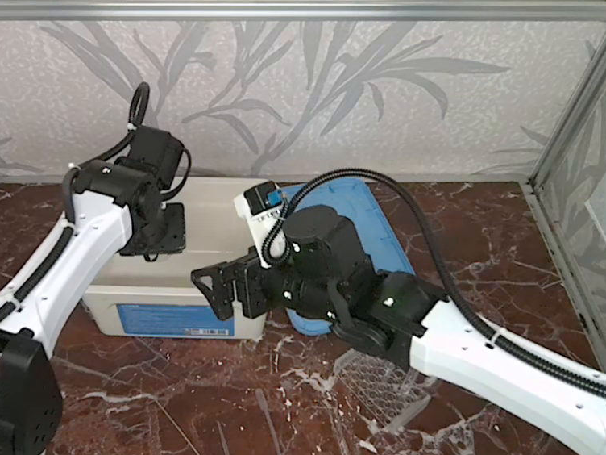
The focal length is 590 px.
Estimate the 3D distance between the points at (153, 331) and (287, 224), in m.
0.46
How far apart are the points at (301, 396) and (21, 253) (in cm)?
58.4
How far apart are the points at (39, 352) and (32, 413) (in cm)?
5.8
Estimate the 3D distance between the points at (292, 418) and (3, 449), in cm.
50.4
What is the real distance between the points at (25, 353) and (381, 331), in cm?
31.4
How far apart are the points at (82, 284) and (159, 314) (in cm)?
37.8
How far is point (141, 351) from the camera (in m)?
0.99
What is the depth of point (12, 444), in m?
0.51
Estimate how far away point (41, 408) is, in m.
0.52
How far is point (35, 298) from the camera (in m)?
0.52
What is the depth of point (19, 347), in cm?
48.5
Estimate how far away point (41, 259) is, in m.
0.55
